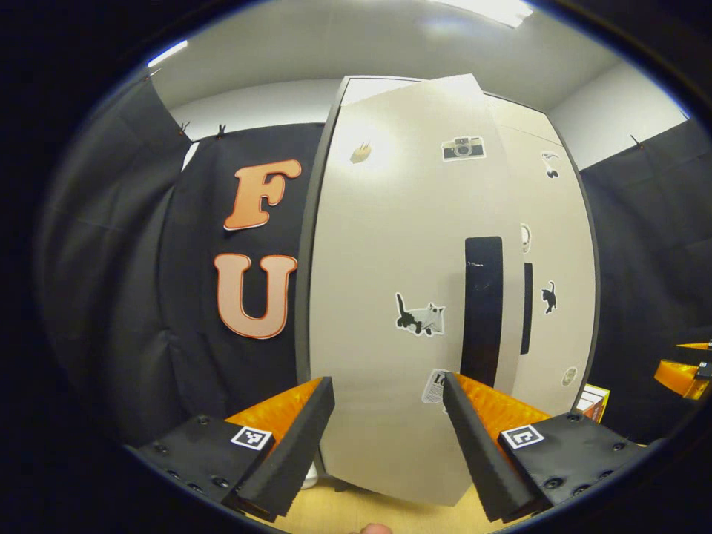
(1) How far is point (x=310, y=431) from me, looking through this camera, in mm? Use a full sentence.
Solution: The z-distance from the camera to point (x=310, y=431) is 90mm.
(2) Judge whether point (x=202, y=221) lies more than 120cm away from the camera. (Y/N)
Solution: N
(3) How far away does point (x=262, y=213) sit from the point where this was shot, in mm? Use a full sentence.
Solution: Seen from the camera, point (x=262, y=213) lies at a depth of 810mm.
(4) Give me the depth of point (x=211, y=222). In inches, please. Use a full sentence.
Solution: The range from the camera to point (x=211, y=222) is 32.2in.
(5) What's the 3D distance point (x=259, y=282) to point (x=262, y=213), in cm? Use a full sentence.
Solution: As the crow flies, point (x=259, y=282) to point (x=262, y=213) is 28.3cm.
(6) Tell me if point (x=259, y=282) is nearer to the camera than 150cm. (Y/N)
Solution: Y
